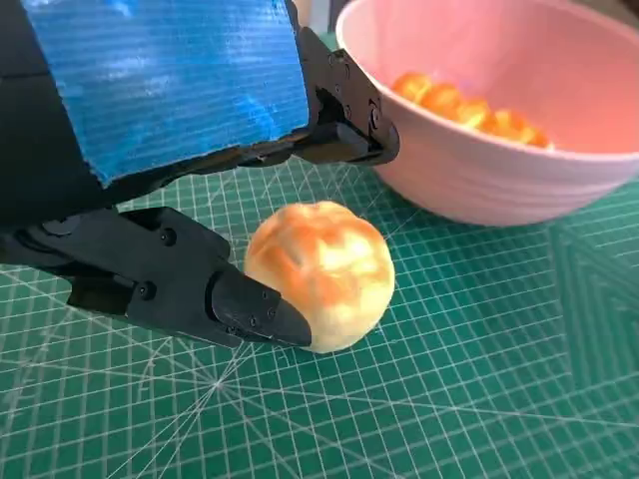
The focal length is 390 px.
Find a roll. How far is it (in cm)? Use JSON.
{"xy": [319, 274], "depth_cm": 16.2}
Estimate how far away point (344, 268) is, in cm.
16.7
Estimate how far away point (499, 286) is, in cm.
22.9
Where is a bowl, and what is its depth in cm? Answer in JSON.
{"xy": [499, 191], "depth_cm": 18.0}
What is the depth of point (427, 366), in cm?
19.4
